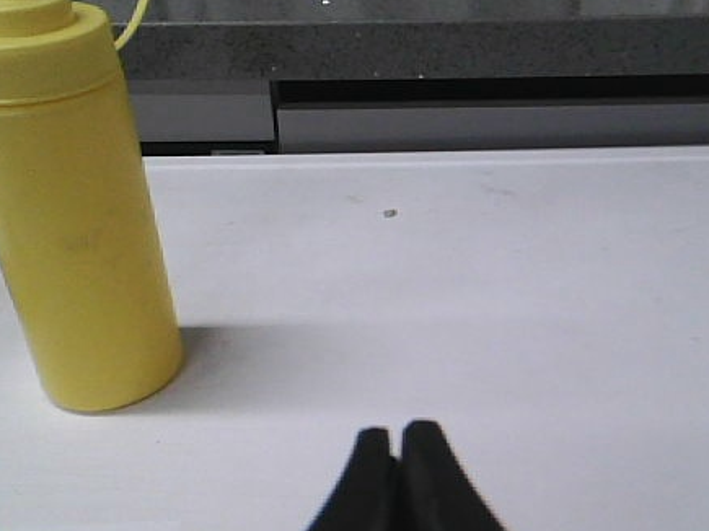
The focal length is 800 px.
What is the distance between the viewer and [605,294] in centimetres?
41.8

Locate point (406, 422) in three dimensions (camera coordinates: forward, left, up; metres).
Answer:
(0.345, -0.023, -0.068)

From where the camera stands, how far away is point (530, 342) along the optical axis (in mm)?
387

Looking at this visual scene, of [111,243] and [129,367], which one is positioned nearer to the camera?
[111,243]

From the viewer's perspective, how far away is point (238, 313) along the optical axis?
16.61 inches

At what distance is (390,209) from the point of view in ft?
1.675

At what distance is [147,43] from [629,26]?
1.038 feet

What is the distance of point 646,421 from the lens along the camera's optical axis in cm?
33.8

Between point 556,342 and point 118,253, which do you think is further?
point 556,342

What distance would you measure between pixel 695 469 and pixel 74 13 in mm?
292

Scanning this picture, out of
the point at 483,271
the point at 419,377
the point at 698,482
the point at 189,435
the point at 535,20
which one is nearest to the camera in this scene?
the point at 698,482

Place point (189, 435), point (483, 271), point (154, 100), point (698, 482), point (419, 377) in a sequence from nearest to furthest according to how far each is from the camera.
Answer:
point (698, 482)
point (189, 435)
point (419, 377)
point (483, 271)
point (154, 100)

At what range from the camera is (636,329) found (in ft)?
1.283

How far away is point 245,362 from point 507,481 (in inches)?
5.49

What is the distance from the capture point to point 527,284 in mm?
431

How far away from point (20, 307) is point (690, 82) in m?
0.462

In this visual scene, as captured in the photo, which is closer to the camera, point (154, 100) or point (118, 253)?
point (118, 253)

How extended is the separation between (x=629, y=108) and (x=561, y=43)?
0.266 feet

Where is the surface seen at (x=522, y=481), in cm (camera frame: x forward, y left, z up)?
(31.3, -6.6, -8.5)

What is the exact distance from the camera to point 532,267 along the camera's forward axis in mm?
443

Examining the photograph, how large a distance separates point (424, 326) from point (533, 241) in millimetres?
104

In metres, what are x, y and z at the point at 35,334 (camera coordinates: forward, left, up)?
(0.341, 0.132, -0.029)

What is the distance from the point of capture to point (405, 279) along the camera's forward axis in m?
0.441
